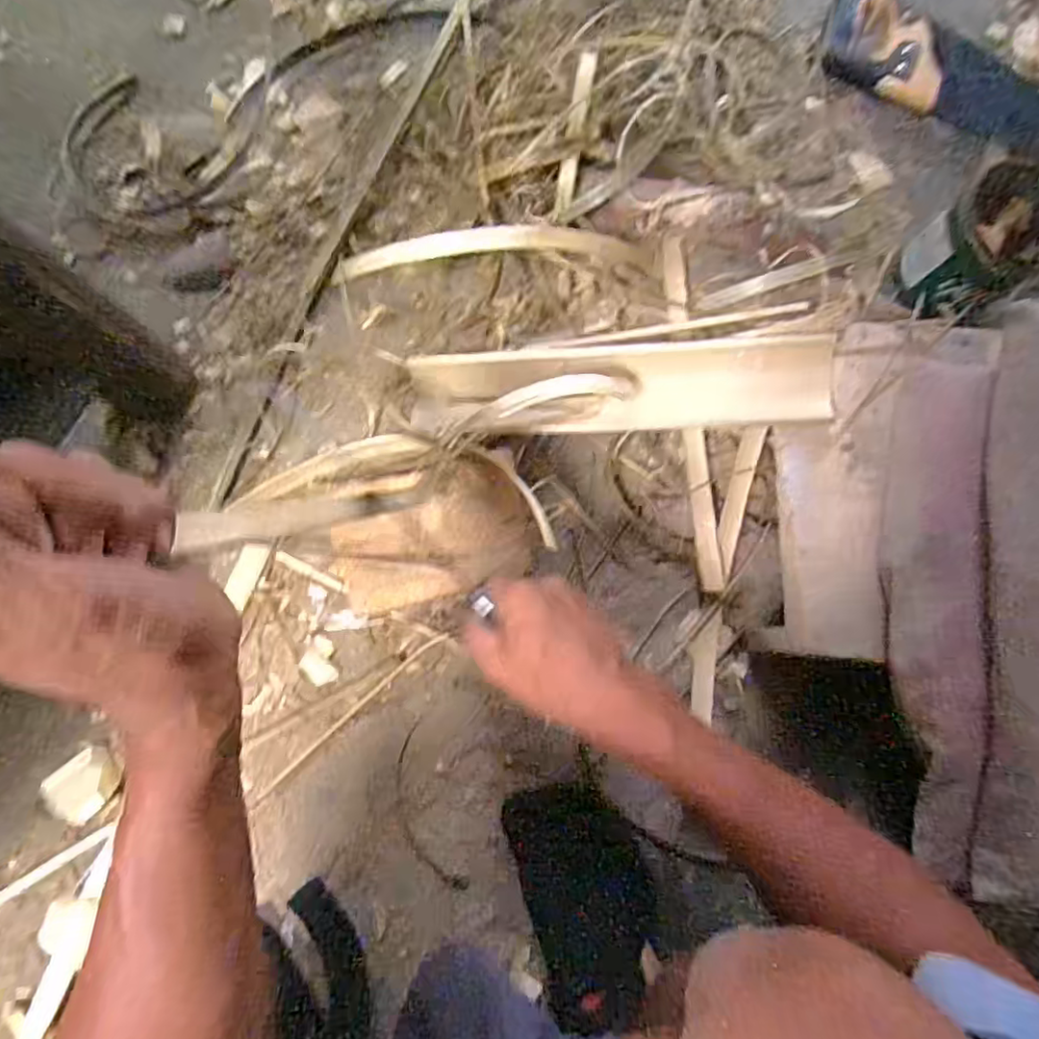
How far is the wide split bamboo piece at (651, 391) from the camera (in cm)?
52.7
